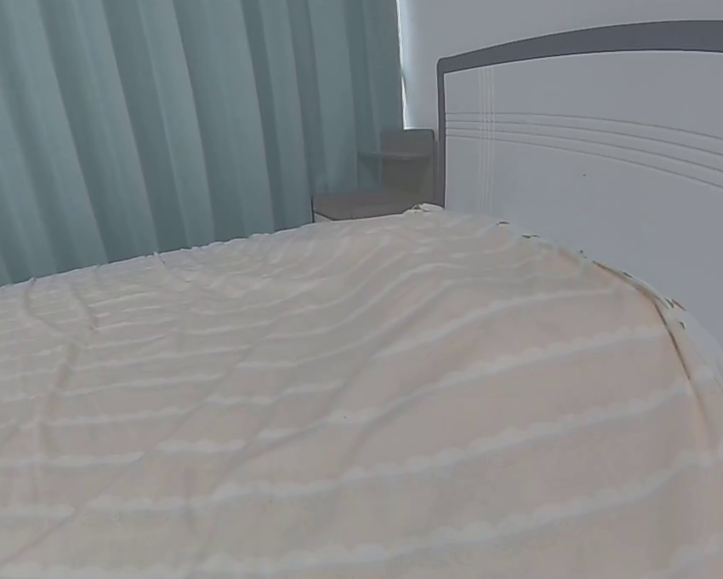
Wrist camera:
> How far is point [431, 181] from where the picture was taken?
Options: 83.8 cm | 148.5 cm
148.5 cm
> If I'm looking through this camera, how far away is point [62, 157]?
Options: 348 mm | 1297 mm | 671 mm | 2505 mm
1297 mm
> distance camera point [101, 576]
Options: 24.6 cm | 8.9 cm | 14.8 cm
24.6 cm
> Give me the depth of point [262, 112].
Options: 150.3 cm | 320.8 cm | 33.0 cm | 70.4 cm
150.3 cm
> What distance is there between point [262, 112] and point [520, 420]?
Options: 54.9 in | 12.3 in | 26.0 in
54.9 in
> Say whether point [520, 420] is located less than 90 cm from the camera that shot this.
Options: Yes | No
Yes
